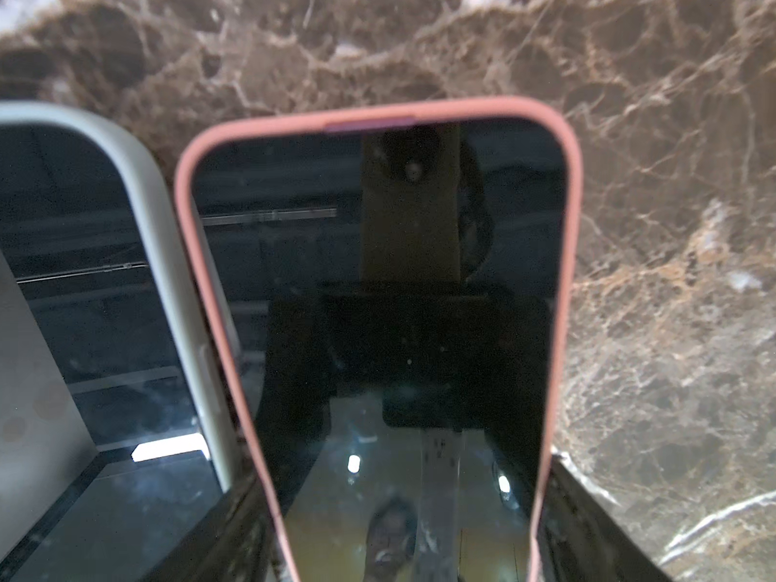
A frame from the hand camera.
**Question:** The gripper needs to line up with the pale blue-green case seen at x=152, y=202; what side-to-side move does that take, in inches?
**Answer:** Best guess: 1.9 inches to the left.

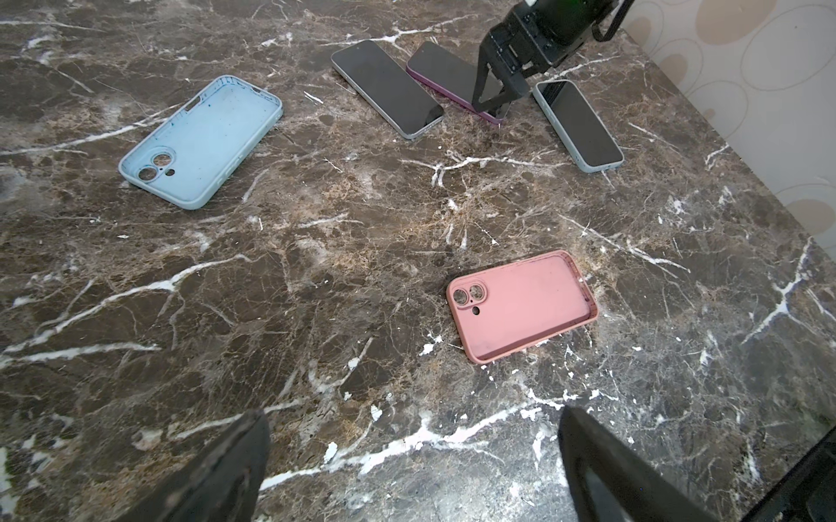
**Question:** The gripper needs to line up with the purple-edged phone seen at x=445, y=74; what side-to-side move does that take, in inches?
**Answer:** Best guess: 1.9 inches to the right.

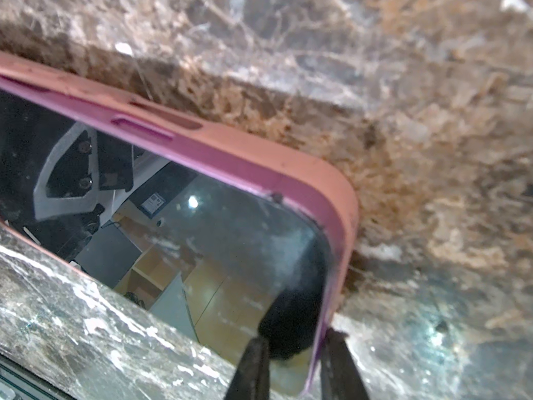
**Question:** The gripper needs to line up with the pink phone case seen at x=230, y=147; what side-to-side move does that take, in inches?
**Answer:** Best guess: 0.6 inches to the left.

